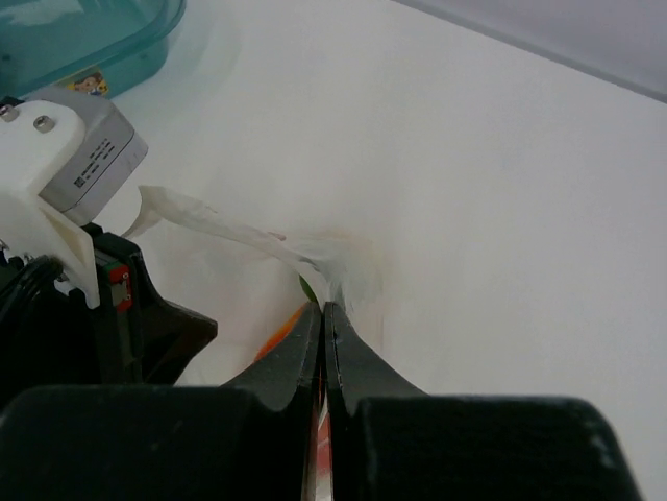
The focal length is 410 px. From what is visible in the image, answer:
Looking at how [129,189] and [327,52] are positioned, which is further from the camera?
[327,52]

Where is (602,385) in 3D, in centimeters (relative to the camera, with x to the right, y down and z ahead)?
(29.4, 14.3, 44.0)

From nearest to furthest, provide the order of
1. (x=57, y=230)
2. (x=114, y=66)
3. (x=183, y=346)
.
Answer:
(x=57, y=230) → (x=183, y=346) → (x=114, y=66)

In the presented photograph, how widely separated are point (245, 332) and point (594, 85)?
56.7 cm

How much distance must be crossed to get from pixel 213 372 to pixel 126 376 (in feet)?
0.679

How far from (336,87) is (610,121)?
376mm

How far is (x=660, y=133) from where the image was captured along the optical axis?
55.7 centimetres

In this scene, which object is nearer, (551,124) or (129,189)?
(129,189)

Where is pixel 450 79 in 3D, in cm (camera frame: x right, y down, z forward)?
(15.0, -22.2, 51.9)

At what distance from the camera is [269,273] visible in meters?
0.411

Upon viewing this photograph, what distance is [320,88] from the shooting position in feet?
1.581

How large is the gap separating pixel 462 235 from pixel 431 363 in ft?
0.482

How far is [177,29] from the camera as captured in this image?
474mm

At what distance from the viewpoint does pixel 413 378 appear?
16.02 inches

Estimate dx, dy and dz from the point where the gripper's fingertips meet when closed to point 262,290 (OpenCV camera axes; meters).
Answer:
(-0.067, 0.016, 0.257)

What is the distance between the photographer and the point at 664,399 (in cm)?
44.9

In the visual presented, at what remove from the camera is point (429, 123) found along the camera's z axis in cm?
49.4

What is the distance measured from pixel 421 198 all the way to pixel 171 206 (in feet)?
0.880

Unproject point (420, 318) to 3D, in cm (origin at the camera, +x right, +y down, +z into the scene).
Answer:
(9.1, 6.7, 42.5)

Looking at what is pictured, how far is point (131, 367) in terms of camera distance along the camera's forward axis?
18.3 cm

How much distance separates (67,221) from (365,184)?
1.146ft

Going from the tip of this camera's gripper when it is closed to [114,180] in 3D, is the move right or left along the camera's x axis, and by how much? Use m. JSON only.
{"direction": "left", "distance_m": 0.079}

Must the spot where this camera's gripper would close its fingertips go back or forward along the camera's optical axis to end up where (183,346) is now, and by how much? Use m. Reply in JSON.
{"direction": "forward", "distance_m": 0.095}

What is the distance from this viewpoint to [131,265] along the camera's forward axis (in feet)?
0.552

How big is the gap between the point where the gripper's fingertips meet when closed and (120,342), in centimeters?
8.9

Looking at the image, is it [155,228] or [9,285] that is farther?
[155,228]

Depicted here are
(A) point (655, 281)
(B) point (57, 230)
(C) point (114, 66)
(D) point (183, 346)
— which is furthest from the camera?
(A) point (655, 281)
